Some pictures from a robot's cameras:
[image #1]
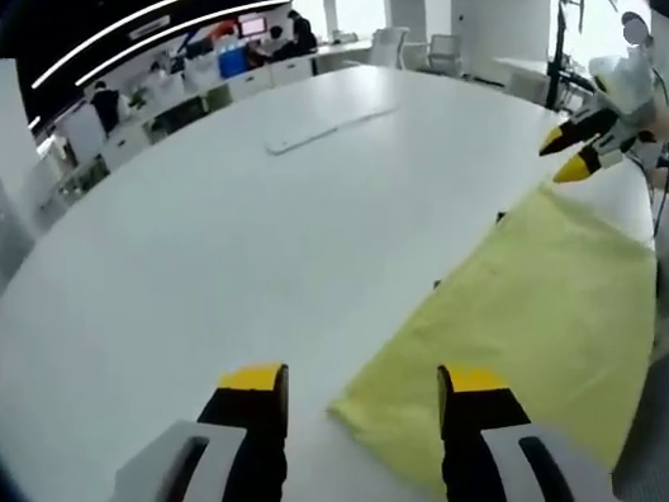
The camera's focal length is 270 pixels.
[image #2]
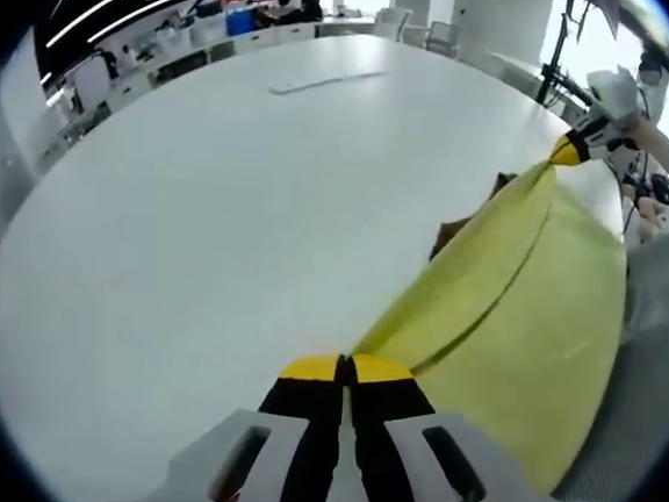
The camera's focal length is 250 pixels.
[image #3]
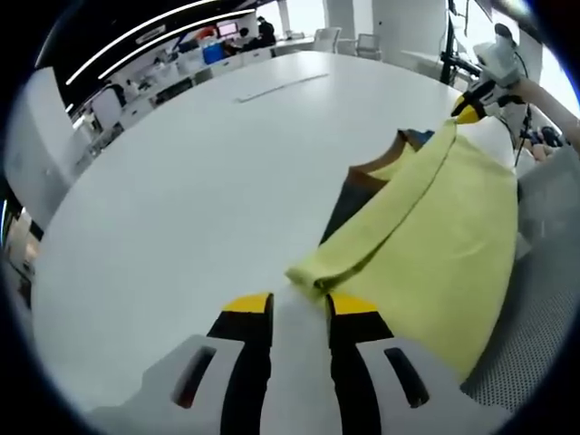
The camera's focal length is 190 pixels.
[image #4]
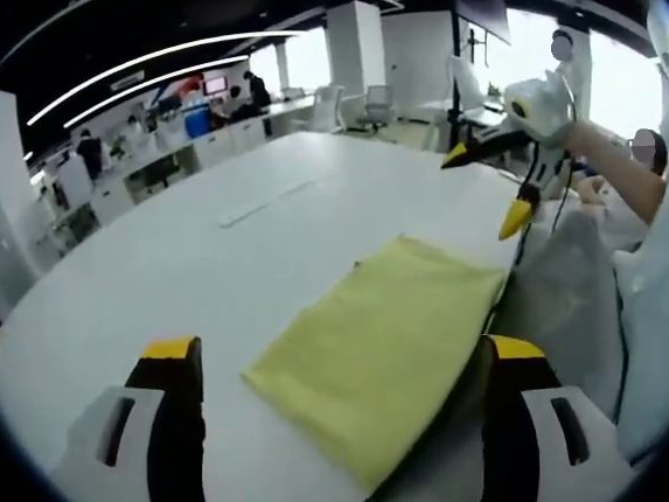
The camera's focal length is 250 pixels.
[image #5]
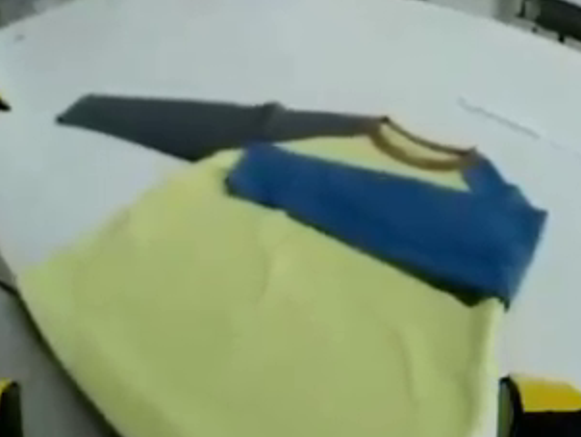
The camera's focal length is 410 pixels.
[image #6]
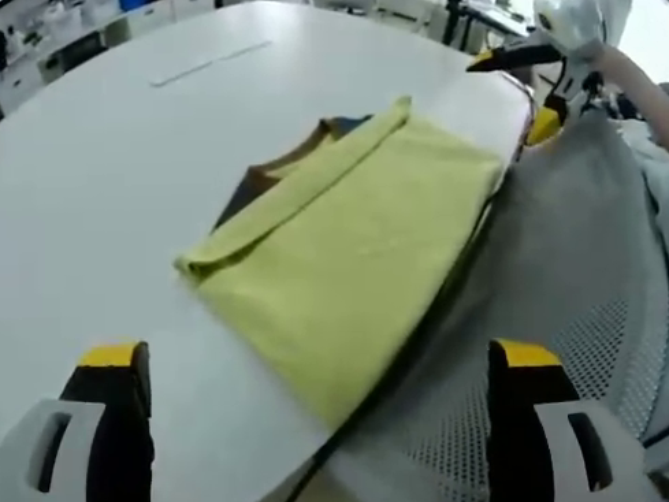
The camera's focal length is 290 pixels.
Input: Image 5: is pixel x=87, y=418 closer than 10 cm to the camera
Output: No.
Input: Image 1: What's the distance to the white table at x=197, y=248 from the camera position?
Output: Around 29.4 cm.
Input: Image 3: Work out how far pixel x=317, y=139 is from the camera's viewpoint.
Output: Close to 25.2 cm.
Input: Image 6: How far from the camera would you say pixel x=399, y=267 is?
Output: I'd estimate 23.8 cm.
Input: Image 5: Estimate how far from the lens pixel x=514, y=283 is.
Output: Looks like 29.9 cm.
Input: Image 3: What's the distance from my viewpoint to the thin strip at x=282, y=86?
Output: I'd estimate 42.9 cm.
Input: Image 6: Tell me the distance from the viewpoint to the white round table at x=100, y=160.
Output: Roughly 29.1 cm.
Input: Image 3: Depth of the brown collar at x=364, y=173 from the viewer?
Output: About 19.7 cm.
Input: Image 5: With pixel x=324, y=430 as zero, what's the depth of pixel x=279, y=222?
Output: By about 13.9 cm.
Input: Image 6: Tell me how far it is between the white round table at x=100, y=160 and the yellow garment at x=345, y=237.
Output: That's roughly 35.2 cm.
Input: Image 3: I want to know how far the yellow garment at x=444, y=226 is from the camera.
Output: 14.5 cm from the camera.
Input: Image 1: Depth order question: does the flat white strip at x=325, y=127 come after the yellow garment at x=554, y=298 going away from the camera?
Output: Yes.
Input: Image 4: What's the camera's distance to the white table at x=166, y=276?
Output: The white table at x=166, y=276 sits about 44.2 cm away.
